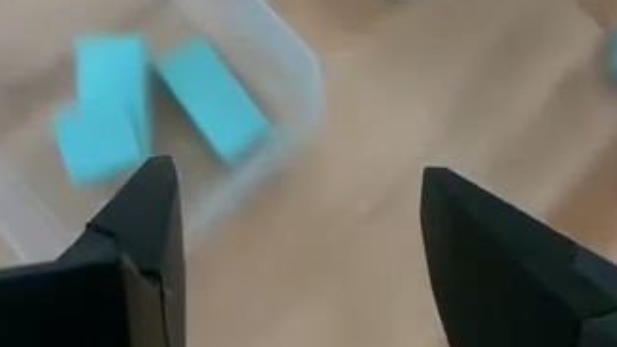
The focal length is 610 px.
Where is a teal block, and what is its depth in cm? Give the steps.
Position in the image: (206, 87)
Edge pixels: (178, 49), (249, 147)
Size in pixels = sqrt((249 - 178)^2 + (147 - 49)^2) = 121 px
True size ≈ 6.0 cm
Depth = focal length * true size / size in pixels = 610 * 6.0 / 121 = 30.2 cm
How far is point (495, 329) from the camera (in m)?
0.076
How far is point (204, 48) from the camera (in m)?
0.304
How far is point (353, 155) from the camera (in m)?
0.328
